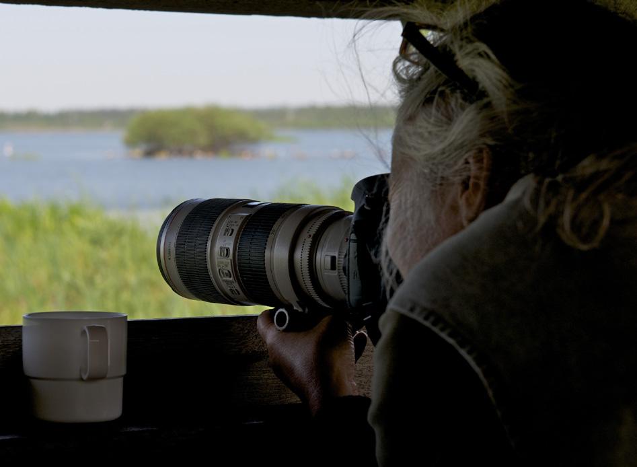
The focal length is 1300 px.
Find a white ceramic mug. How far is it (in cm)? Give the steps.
Position in the image: (75, 364)
Opposite edges: (65, 311), (85, 420)
Apparent size = √((85 - 65)² + (420 - 311)²) = 111 px
Physical size ≈ 9.1 cm
Depth = focal length × physical size / apparent size = 1300 × 9.1 / 111 = 106.6 cm
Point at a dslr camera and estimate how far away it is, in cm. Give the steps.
Position in the image: (282, 256)
Opposite edges: (157, 248), (379, 260)
Apparent size = √((379 - 157)² + (260 - 248)²) = 222 px
Physical size ≈ 19.5 cm
Depth = focal length × physical size / apparent size = 1300 × 19.5 / 222 = 114.2 cm
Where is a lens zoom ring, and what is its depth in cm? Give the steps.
Position in the image: (199, 248)
Opposite edges: (196, 297), (203, 201)
Apparent size = √((203 - 196)² + (297 - 201)²) = 96 px
Physical size ≈ 8.7 cm
Depth = focal length × physical size / apparent size = 1300 × 8.7 / 96 = 117.8 cm
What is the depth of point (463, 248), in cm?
80.8
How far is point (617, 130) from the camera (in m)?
0.844
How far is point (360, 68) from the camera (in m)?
1.021
